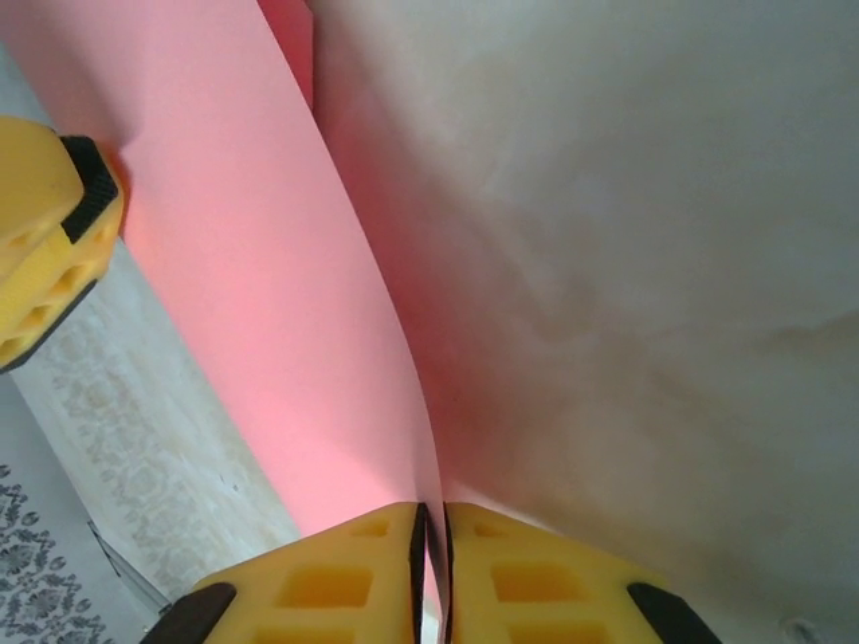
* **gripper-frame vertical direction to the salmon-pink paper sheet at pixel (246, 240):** up
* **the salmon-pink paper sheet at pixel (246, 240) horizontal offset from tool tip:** left: 38 millimetres
